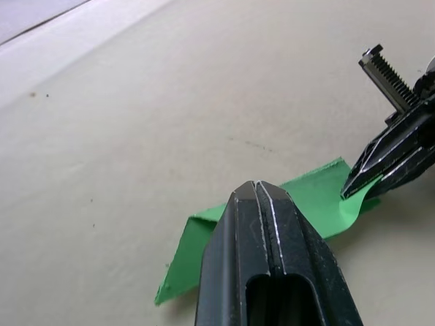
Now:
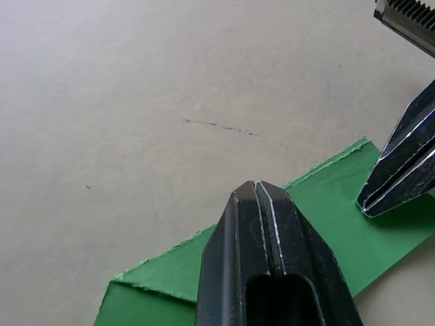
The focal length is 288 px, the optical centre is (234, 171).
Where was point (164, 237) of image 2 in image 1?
[214, 209]
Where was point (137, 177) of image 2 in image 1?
[198, 174]
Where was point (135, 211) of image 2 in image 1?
[197, 193]
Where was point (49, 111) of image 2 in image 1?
[144, 129]
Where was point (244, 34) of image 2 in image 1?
[270, 87]
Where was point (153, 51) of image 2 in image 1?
[208, 95]
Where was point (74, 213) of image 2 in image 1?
[162, 191]
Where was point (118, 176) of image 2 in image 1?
[186, 172]
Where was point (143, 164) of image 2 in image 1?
[202, 167]
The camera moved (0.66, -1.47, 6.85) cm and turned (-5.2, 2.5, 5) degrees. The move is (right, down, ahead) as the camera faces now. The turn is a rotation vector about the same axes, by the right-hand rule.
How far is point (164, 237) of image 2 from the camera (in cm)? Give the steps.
Same point in image 1: (214, 209)
Lens distortion: small
With the camera's turn undone = (214, 209) rotated by (5.2, -2.5, -5) degrees = (204, 185)
Shift in y = 185 - 237 = -52 px
Pixels from centre = 185 - 171 = 14 px
Depth = (focal length × move down - pixels from centre × move ahead) / shift = (288 × (-1.47) - 14 × 6.85) / (-52) = (-423.36 - 95.9) / (-52) = -519.26 / (-52) = 10.0 cm
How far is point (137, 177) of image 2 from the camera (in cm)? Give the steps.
Same point in image 1: (198, 174)
Lens distortion: small
With the camera's turn undone = (198, 174) rotated by (5.2, -2.5, -5) degrees = (184, 151)
Shift in x = 184 - 137 = 47 px
Pixels from centre = 184 - 234 = -50 px
Depth = (focal length × move right - pixels from centre × move ahead) / shift = (288 × 0.66 - (-50) × 6.85) / 47 = (190.08 - (-342.5)) / 47 = 532.58 / 47 = 11.3 cm
